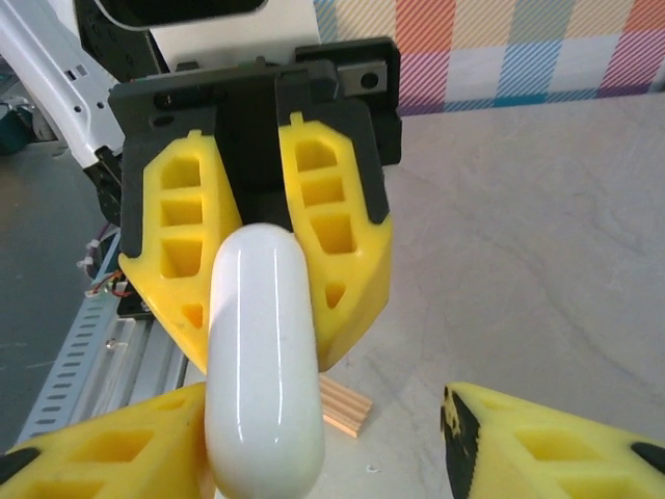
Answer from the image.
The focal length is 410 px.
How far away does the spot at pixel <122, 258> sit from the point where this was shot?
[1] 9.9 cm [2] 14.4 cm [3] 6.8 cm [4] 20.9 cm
1
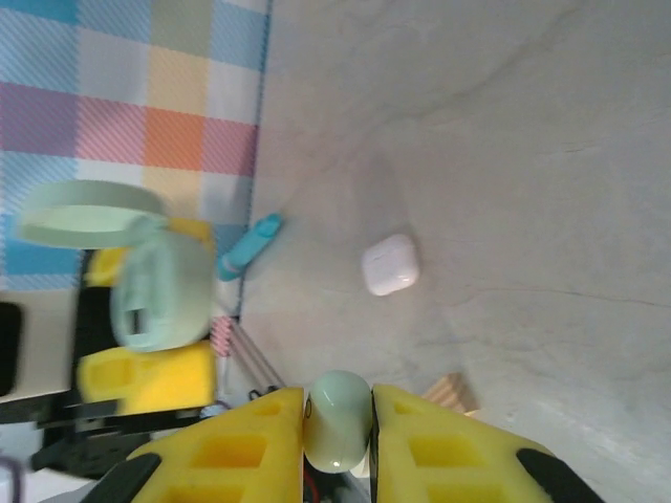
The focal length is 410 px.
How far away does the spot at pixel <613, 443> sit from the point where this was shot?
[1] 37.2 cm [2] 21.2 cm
2
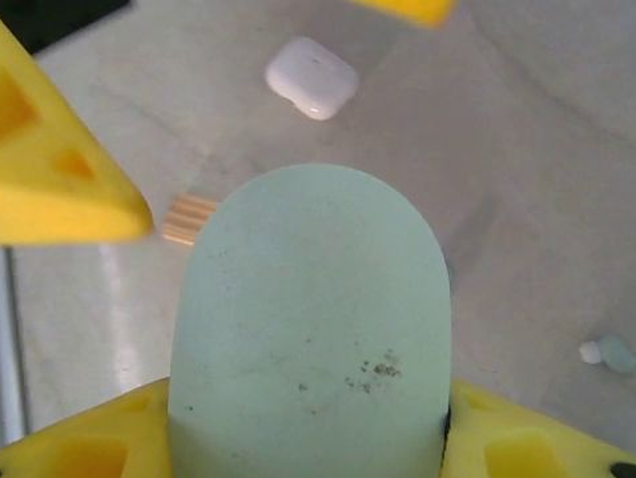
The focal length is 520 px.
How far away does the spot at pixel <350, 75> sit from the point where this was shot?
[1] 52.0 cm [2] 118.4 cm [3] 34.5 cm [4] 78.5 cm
3
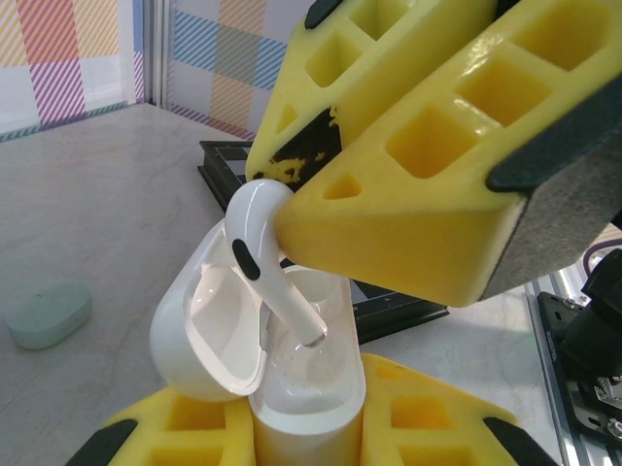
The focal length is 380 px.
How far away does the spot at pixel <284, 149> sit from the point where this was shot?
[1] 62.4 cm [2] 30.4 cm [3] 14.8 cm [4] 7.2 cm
4
